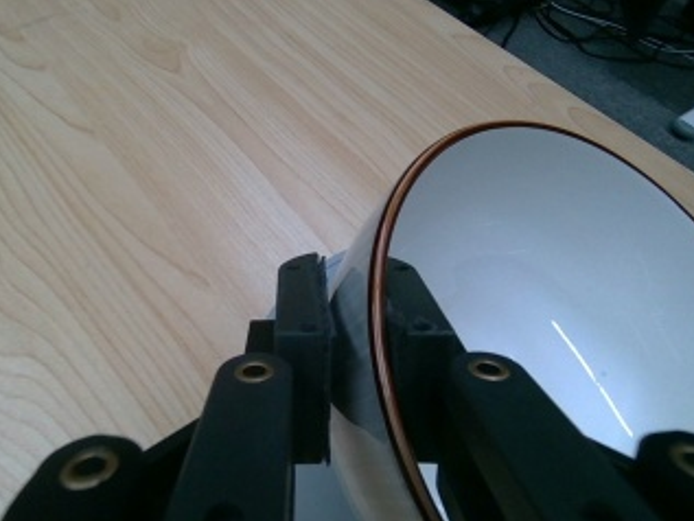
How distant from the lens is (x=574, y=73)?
148.0 centimetres

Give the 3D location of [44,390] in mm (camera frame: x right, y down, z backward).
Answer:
(-112, 49, -167)

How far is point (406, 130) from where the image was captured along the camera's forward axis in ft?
0.88

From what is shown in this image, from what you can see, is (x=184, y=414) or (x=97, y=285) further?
(x=97, y=285)

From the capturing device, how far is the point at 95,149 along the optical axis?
0.23 metres

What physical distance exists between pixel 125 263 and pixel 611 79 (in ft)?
5.43

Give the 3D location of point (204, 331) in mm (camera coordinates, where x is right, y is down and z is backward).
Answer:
(-58, 29, -188)

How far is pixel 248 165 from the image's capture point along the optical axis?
238 mm

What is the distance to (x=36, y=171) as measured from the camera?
0.22 m

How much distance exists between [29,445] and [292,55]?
0.807 feet

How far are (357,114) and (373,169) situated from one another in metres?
0.04

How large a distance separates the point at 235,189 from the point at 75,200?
0.07 m

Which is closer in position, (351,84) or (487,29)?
(351,84)

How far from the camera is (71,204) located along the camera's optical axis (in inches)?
8.34

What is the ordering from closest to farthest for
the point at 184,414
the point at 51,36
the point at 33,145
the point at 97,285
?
the point at 184,414, the point at 97,285, the point at 33,145, the point at 51,36

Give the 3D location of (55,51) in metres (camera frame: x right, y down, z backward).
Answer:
(-0.174, -0.125, -0.268)

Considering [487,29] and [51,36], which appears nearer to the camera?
[51,36]

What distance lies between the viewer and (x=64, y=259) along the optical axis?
0.20 metres

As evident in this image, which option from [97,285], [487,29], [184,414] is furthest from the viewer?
[487,29]

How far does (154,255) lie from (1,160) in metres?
0.10

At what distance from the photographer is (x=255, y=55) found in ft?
0.94

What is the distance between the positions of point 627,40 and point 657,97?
0.23 metres

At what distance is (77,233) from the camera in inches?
8.04
